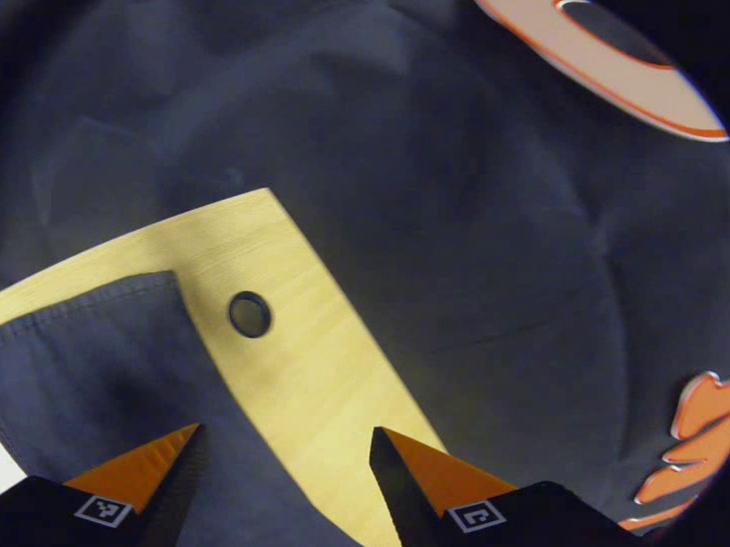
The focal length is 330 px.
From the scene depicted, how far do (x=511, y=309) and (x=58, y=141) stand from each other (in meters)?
0.750

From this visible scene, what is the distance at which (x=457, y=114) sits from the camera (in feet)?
0.901

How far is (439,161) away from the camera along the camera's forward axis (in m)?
0.315

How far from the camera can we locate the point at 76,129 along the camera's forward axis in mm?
328

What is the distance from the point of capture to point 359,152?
366mm

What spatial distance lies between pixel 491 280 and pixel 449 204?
4.09 inches

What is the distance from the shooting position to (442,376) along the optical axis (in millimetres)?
454

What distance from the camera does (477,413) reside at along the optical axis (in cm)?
43.8

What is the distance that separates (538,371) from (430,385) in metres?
0.192

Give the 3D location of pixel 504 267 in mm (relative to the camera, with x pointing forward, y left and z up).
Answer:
(325, -152, 10)

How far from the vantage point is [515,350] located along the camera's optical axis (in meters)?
0.355

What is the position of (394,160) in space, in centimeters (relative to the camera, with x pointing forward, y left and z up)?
(34.8, -3.9, 14.6)

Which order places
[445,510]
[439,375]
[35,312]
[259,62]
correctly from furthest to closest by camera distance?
1. [439,375]
2. [259,62]
3. [35,312]
4. [445,510]

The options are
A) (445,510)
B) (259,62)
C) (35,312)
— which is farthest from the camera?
(259,62)

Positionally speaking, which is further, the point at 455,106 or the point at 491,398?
the point at 491,398

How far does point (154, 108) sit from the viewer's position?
1.206 ft

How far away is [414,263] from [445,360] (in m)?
0.167

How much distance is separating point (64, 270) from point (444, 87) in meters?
0.474

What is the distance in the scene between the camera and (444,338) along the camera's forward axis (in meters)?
0.424

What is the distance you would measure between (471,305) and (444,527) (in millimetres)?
331

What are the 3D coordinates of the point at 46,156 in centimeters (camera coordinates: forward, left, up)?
(32.3, 54.1, 27.3)

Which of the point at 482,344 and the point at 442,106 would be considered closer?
the point at 442,106

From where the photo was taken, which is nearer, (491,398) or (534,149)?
(534,149)
